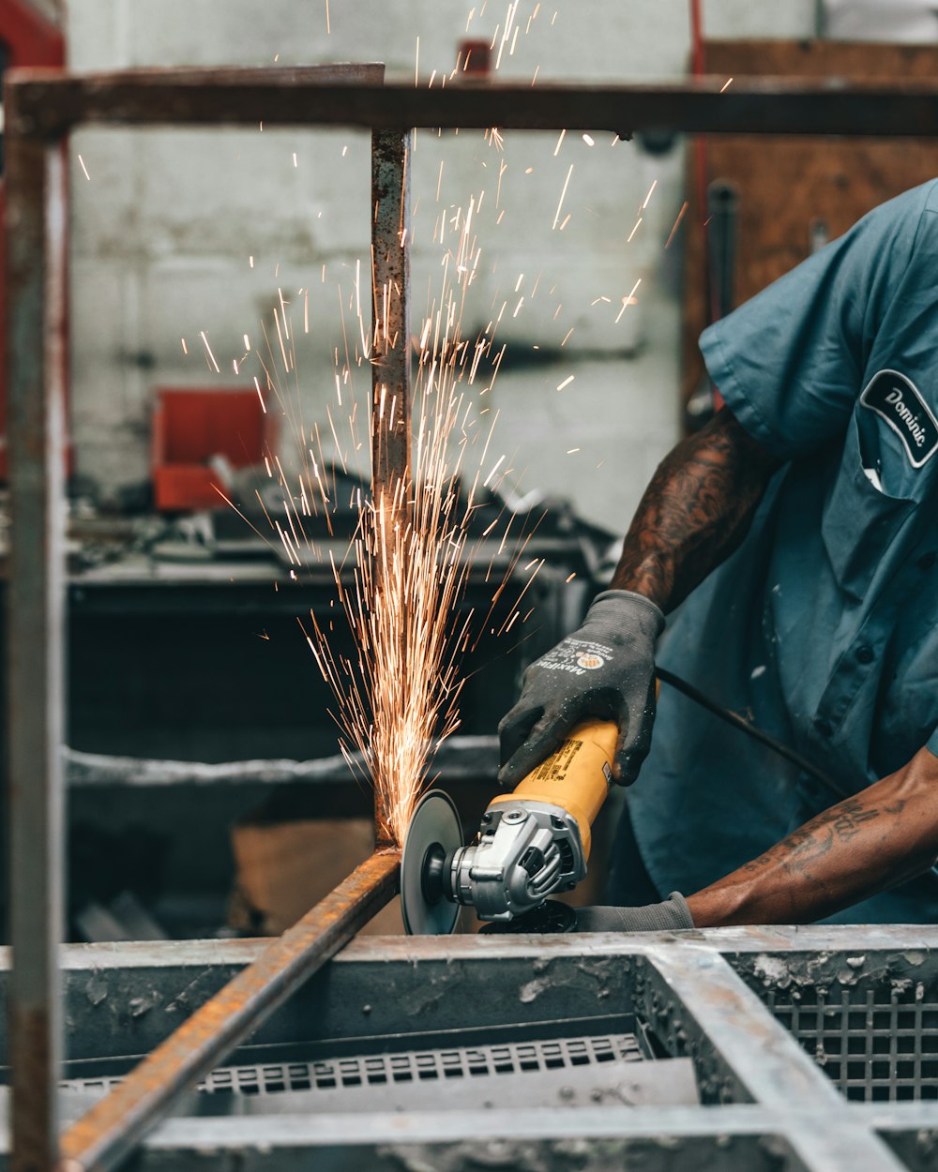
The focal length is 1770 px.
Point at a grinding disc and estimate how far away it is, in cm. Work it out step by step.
Location: (417, 858)
Edges: (422, 936), (435, 790)
Size in pixels = sqrt((435 - 422)**2 + (936 - 790)**2) = 147 px
Actual size ~ 11.5 cm
Distance from the camera = focal length * actual size / size in pixels = 1770 * 11.5 / 147 = 138.5 cm
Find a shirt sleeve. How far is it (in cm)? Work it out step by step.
Location: (812, 333)
Edges: (745, 427), (932, 181)
Size in pixels = sqrt((932 - 745)**2 + (427 - 181)**2) = 309 px
Actual size ~ 27.8 cm
Distance from the camera = focal length * actual size / size in pixels = 1770 * 27.8 / 309 = 159.2 cm
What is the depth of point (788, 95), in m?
0.950
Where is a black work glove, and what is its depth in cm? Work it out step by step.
Location: (590, 688)
Edges: (507, 784), (656, 606)
Size in pixels = sqrt((656 - 507)**2 + (784 - 606)**2) = 232 px
Actual size ~ 19.1 cm
Distance from the camera = focal length * actual size / size in pixels = 1770 * 19.1 / 232 = 145.7 cm
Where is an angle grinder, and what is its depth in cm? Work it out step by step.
Location: (509, 839)
Edges: (403, 917), (617, 739)
Size in pixels = sqrt((617 - 403)**2 + (917 - 739)**2) = 278 px
Actual size ~ 21.2 cm
Distance from the camera = focal length * actual size / size in pixels = 1770 * 21.2 / 278 = 135.0 cm
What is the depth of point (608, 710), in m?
1.473
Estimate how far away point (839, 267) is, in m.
1.577
